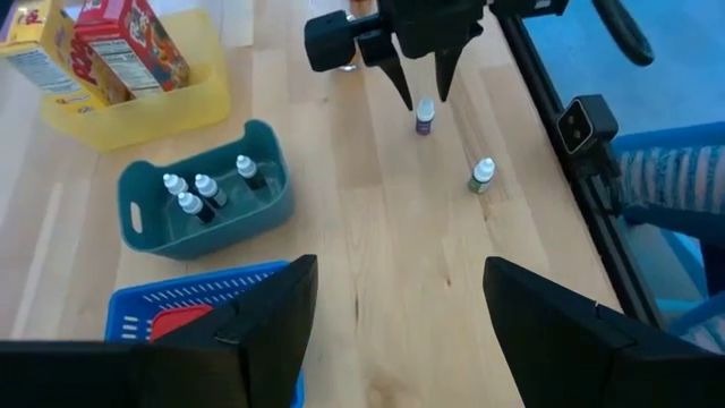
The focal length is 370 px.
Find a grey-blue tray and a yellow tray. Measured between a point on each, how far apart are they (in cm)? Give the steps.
Grey-blue tray: at (148, 210), depth ≈ 36.6 cm
Yellow tray: at (210, 84), depth ≈ 38.9 cm
Difference in the image plane ≈ 14.4 cm
Depth difference = 38.9 − 36.6 = 2.3 cm
Distance = √(difference in the image plane² + depth difference²) = √(14.4² + 2.3²) = 14.6 cm
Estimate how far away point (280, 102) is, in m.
0.45
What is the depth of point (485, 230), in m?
0.36
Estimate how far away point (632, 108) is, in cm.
139.4
